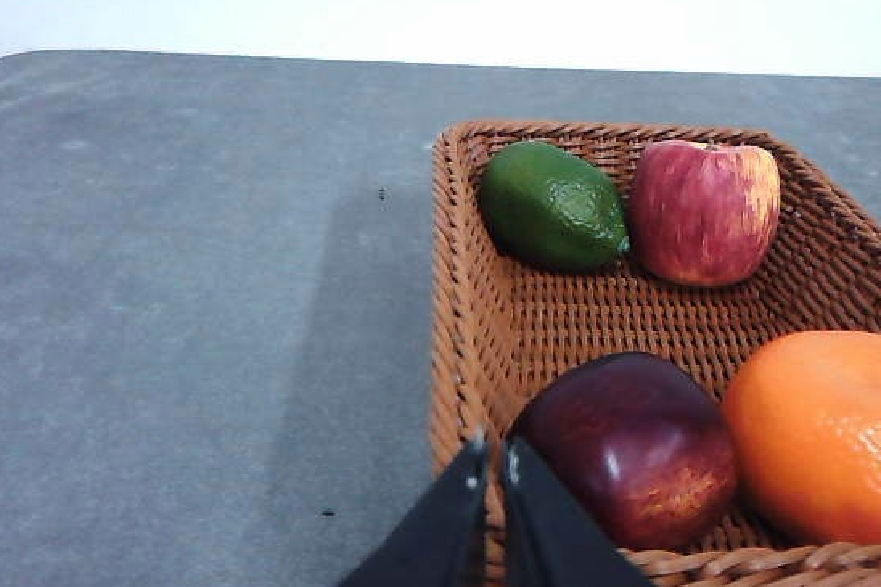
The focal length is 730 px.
Question: How must the orange fruit seen at (862, 439) translate in the camera frame (left/right, up/down, forward/back) to arrive where the apple seen at (701, 200) is?
Options: 1.2 centimetres left, 8.2 centimetres up, 12.3 centimetres forward | 1.2 centimetres left, 8.2 centimetres down, 12.3 centimetres forward
Answer: 1.2 centimetres left, 8.2 centimetres up, 12.3 centimetres forward

Question: Keeping the apple where it is, which way must the basket seen at (512, 324) be moved to reach it, right or left?
Options: right | left
Answer: right

Question: Based on the image, is the apple more than 3 centimetres across?
Options: No | Yes
Answer: Yes

Question: The orange fruit seen at (862, 439) is the target. Does the basket seen at (512, 324) need to go farther from the camera or closer to it to reach it? Answer with one word.
Options: farther | closer
Answer: closer

Question: On screen, must the basket seen at (512, 324) move down or up to reach the orange fruit seen at (862, 439)?
Options: down | up
Answer: down

